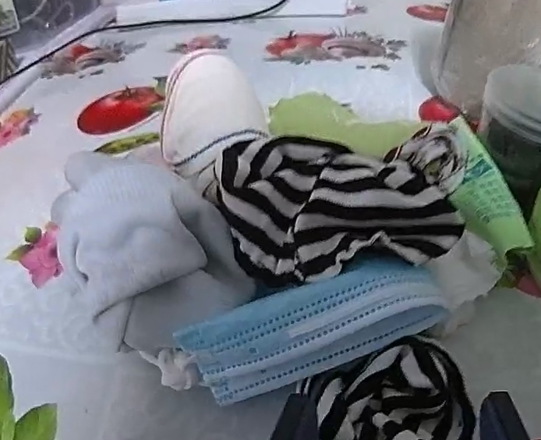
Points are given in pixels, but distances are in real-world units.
The straight-line distance between the spot at (x=167, y=39) and the spot at (x=193, y=51) is 0.056 meters.
From where the picture was taken, the spot at (x=58, y=39) is about 0.534 meters away.
The spot at (x=167, y=39) appears at a camera distance of 0.449 meters.
The camera is separated from the spot at (x=193, y=51) by 0.414 meters.
The spot at (x=86, y=345) appears at a camera distance of 0.189 meters.
As the crow flies, the spot at (x=130, y=254) to the spot at (x=139, y=202) is 0.017 meters.
